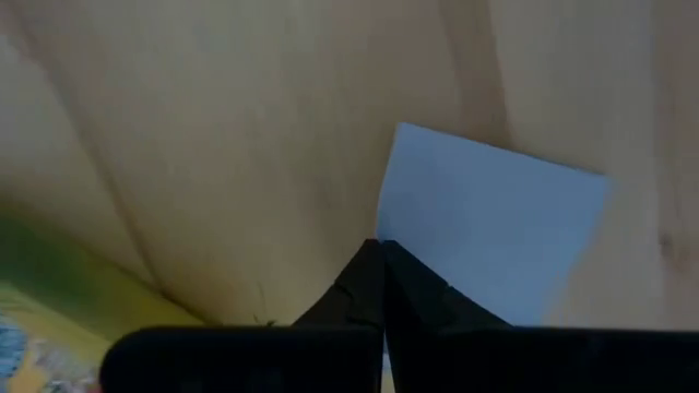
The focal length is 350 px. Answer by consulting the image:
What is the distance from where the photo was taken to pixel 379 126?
111 mm

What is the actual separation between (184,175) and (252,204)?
2.4 centimetres

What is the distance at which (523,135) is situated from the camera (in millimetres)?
113

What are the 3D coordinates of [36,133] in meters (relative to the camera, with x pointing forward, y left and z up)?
(0.110, 0.099, 0.021)

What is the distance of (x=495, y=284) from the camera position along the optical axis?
12.3 cm

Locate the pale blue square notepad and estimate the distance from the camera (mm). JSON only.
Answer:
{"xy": [497, 234], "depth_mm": 118}

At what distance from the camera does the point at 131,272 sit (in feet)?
0.41

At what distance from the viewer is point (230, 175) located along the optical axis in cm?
11.5

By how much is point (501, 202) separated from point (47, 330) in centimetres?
13.8

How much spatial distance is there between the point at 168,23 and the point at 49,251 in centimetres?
7.8

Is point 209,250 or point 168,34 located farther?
point 209,250

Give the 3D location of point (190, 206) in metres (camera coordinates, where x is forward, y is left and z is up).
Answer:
(0.118, 0.054, -0.002)

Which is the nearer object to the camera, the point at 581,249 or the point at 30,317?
the point at 30,317

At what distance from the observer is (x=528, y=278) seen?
12.3 centimetres

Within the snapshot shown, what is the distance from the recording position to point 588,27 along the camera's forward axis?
0.10 metres

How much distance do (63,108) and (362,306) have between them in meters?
0.11

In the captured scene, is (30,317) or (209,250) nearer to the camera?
(30,317)

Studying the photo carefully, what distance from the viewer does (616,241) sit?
12.3 cm
